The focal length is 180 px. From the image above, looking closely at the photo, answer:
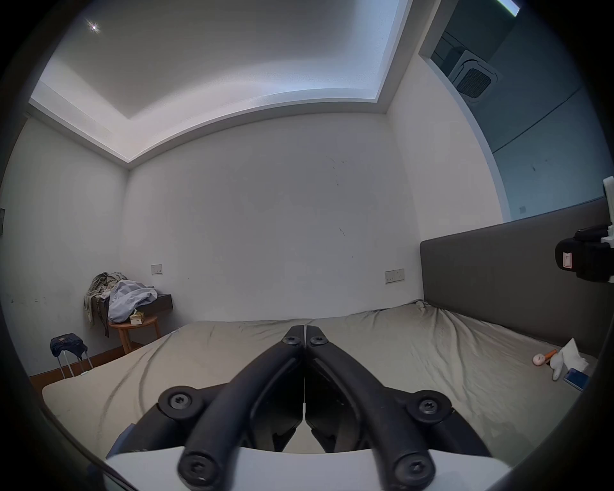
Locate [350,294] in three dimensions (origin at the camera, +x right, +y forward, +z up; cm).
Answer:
(32.7, 134.3, -36.8)

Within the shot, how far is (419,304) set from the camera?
1.210 meters

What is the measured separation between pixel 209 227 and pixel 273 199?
60.9 centimetres

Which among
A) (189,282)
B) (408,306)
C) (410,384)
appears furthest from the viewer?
(189,282)

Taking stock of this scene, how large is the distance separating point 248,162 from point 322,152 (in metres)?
0.659

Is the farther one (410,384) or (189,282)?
(189,282)

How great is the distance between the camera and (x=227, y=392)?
46mm

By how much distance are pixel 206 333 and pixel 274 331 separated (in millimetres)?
500

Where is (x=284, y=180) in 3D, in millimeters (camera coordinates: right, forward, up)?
(-190, 1437, 551)

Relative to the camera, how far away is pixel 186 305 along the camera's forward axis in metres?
1.373

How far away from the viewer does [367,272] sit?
4.435 feet

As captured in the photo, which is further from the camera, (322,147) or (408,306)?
(322,147)

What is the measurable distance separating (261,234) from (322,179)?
669 millimetres

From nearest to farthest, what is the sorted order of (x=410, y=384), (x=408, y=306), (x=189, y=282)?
(x=410, y=384) → (x=408, y=306) → (x=189, y=282)

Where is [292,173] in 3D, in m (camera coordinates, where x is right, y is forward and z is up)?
(-0.128, 1.440, 0.615)

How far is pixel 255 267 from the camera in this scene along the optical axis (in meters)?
1.383

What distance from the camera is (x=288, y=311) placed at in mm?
1348

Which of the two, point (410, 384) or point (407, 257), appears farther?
point (407, 257)

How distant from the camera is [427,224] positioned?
123.5 cm

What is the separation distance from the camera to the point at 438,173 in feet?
3.238

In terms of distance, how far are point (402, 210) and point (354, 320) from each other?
3.184 feet

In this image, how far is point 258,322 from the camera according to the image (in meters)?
1.317

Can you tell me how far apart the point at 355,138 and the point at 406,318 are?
1541 millimetres
